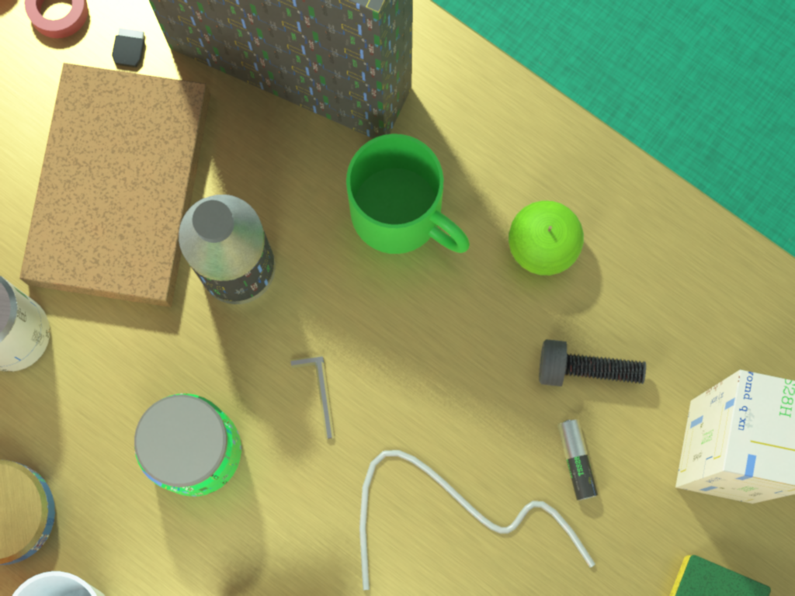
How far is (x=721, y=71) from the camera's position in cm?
199.3

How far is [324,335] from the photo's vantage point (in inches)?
51.98

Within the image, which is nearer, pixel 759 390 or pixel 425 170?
pixel 759 390

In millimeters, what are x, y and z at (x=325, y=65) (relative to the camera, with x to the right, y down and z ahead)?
(-56, -180, 1207)

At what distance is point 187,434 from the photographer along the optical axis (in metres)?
1.211

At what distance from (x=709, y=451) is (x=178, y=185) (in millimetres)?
489

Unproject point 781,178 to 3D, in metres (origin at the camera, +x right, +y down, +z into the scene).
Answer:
(0.486, -0.151, 1.967)

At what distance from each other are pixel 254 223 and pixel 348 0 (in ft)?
0.747

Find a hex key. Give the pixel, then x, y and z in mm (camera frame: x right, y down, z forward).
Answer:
[321,389], at (-64, 77, 1306)

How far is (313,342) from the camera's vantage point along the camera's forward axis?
4.328ft

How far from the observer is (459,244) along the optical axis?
1265 mm

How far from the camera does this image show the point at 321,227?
1.337 m

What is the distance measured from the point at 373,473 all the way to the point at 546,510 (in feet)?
0.481

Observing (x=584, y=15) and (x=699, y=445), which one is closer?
(x=699, y=445)

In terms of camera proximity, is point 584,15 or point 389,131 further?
point 584,15

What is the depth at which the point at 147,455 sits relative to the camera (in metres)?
1.208

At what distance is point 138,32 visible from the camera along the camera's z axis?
1362mm

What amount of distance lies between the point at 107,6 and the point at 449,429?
48.0 cm
